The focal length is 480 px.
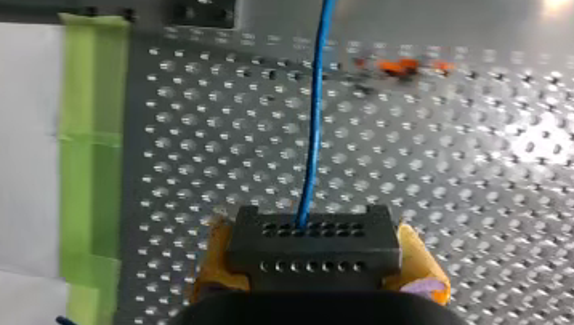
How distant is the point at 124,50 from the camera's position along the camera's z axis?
1.256 ft

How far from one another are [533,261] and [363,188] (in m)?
0.14

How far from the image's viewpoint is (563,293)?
367 mm

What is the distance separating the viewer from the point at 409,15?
35.7 centimetres

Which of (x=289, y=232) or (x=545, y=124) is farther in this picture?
(x=545, y=124)

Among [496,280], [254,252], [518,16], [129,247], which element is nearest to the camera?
[254,252]

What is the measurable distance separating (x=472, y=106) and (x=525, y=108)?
3.8 centimetres

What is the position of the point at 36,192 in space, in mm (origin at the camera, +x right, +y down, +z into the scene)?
(-205, 25, 403)

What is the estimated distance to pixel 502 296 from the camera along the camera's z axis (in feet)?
1.23

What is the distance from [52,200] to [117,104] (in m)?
0.10

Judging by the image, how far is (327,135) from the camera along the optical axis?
37.1cm

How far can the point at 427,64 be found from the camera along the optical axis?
359mm

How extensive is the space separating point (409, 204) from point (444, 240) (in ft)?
0.13

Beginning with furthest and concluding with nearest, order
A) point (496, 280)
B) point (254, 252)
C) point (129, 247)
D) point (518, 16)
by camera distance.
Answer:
1. point (129, 247)
2. point (496, 280)
3. point (518, 16)
4. point (254, 252)

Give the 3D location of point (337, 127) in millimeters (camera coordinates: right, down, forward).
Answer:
(39, -27, 370)

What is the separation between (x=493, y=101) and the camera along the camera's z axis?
1.171ft

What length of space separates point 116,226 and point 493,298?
307 millimetres

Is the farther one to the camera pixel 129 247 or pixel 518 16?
pixel 129 247

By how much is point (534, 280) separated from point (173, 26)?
341 mm

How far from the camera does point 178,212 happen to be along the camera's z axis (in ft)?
1.29

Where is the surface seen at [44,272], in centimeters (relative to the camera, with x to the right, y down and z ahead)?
(-20.3, 9.3, 41.1)

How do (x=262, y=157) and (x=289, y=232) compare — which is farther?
(x=262, y=157)

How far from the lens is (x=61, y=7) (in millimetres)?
391
